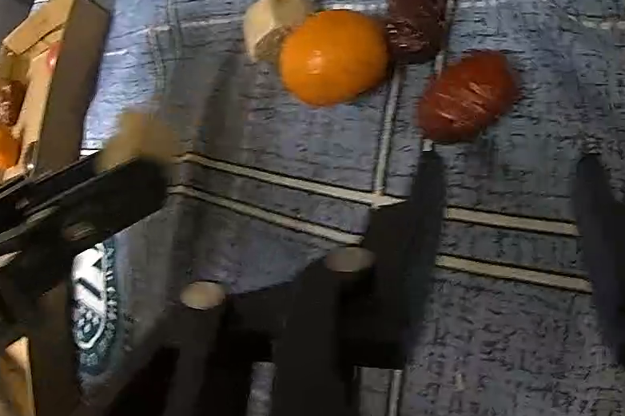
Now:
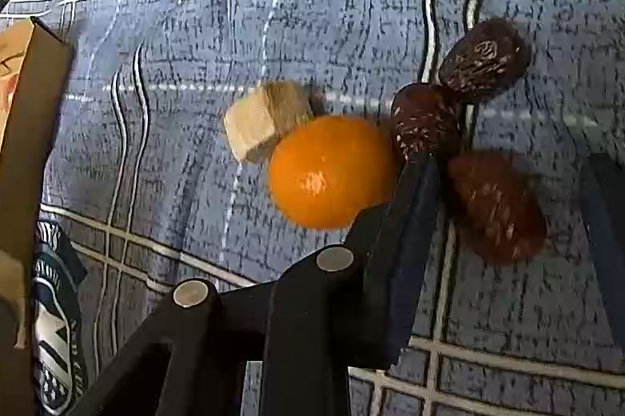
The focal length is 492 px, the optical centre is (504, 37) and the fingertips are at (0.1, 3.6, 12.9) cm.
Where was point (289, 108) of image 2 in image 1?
[294, 9]
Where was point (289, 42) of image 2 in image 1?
out of view
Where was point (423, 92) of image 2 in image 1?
out of view
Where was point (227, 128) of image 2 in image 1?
[247, 42]
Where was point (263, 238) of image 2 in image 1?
[278, 133]
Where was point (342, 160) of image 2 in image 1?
[339, 40]
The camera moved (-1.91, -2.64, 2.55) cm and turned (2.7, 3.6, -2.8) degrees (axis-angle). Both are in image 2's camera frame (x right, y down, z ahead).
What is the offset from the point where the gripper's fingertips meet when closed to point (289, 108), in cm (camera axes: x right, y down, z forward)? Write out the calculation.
In image 1: (294, 9)
Lens distortion: too large to triangulate
Estimated depth ≈ 13.9 cm
Right of the camera ≈ -6.6 cm
Down from the camera ≈ 2.1 cm
Offset = (right, down, depth) - fingertips = (-6.6, 2.1, 13.9) - (0.1, 3.6, 12.9) = (-6.7, -1.5, 1.0) cm
Is that point where the fingertips would close? no
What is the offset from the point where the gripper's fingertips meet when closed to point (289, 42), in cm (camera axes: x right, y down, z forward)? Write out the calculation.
In image 1: out of view, so can't triangulate
Estimated depth ≈ 16.9 cm
Right of the camera ≈ -7.9 cm
Down from the camera ≈ 0.2 cm
Offset = (right, down, depth) - fingertips = (-7.9, 0.2, 16.9) - (0.1, 3.6, 12.9) = (-8.0, -3.4, 4.0) cm
Is that point where the fingertips would close? no
